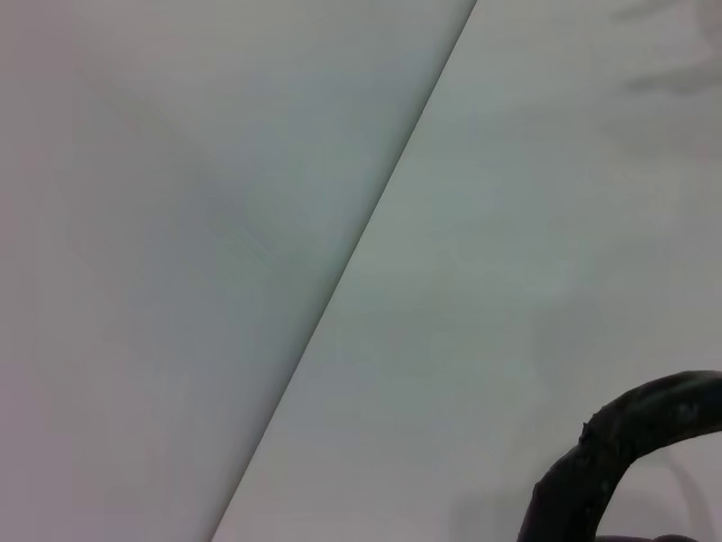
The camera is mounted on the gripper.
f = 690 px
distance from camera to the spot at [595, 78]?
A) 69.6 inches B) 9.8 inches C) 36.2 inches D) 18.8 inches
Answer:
D) 18.8 inches
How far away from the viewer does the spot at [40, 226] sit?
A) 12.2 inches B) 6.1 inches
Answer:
A) 12.2 inches
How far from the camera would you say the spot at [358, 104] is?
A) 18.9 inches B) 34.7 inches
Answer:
A) 18.9 inches
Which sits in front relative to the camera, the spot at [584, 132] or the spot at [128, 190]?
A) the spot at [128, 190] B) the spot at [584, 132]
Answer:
A) the spot at [128, 190]
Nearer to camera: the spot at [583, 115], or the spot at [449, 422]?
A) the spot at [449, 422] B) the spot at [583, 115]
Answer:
A) the spot at [449, 422]
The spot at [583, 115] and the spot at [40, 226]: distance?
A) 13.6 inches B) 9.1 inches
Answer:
A) 13.6 inches
